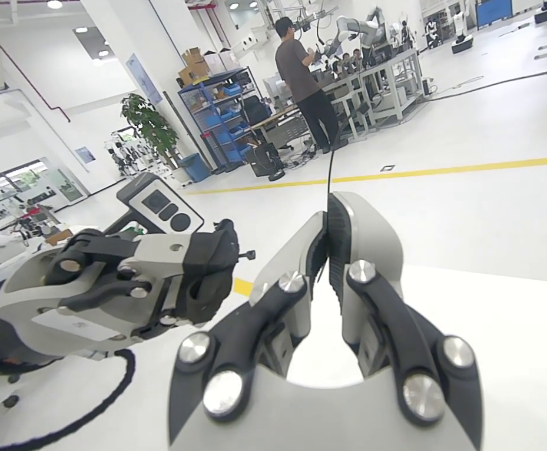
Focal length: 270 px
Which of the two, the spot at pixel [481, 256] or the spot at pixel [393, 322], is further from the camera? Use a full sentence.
Of the spot at pixel [481, 256] and the spot at pixel [393, 322], the one with the larger depth is the spot at pixel [481, 256].
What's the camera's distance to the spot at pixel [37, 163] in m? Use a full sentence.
From the lens, the spot at pixel [37, 163] is about 6.31m away.
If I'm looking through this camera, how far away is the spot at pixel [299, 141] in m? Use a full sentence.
The camera is separated from the spot at pixel [299, 141] by 4.25m.
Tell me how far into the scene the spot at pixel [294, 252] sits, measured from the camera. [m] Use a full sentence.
The z-distance from the camera to the spot at pixel [294, 252] is 0.10m.
